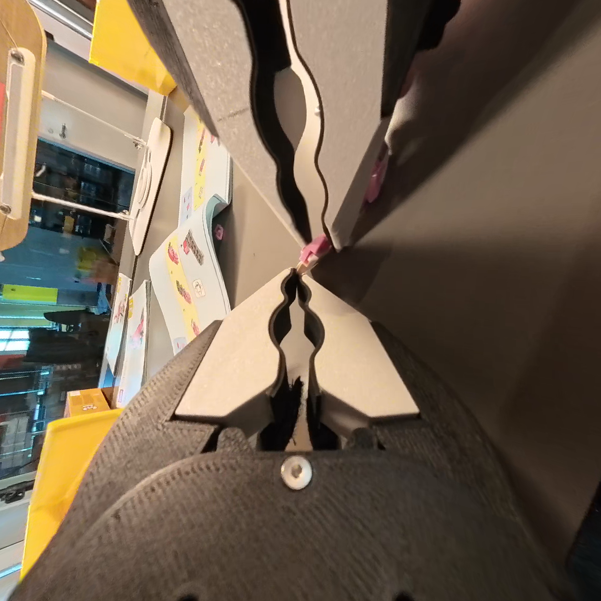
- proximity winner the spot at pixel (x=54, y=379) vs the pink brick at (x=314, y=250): pink brick at (x=314, y=250)
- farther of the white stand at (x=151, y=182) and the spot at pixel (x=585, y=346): white stand at (x=151, y=182)
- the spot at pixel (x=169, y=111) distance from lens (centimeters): 41.8
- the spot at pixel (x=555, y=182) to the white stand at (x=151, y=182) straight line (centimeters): 51.9
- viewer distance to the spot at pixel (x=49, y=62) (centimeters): 267.4
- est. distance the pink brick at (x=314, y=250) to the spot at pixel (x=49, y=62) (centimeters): 445.2
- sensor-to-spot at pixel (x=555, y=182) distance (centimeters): 7.9
